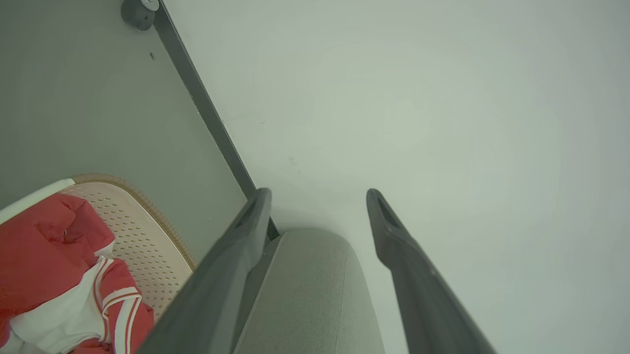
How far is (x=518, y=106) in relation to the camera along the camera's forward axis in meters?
0.46

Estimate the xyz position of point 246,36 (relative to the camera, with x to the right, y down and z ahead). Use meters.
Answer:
(-0.150, -0.333, 0.511)

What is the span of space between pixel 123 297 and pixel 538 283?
3.238 ft

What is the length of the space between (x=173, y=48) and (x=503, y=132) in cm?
77.2

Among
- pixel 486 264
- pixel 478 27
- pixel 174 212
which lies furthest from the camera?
pixel 486 264

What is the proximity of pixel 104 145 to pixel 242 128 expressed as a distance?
0.30m

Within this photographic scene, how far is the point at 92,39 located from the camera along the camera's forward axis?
0.41m

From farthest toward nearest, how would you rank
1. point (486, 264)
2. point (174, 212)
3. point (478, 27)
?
1. point (486, 264)
2. point (174, 212)
3. point (478, 27)

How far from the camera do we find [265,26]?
1.615 feet

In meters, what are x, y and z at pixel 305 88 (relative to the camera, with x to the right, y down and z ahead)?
(-0.022, -0.230, 0.544)

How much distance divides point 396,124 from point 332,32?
235 millimetres

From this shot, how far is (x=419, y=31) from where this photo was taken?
1.443ft

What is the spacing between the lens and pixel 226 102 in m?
0.61

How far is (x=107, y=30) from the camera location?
1.444 ft

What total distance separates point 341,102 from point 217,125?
0.34 m

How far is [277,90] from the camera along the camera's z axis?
1.841 feet

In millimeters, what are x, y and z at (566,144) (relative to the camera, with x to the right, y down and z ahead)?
(519, -93, 472)

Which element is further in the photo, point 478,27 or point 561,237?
point 561,237

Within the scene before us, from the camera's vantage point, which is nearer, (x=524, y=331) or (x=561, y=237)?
(x=561, y=237)

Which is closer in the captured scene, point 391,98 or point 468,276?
point 391,98

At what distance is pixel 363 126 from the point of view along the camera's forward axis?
56.2cm

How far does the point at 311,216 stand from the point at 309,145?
0.773 feet

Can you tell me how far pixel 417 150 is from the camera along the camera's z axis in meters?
0.56
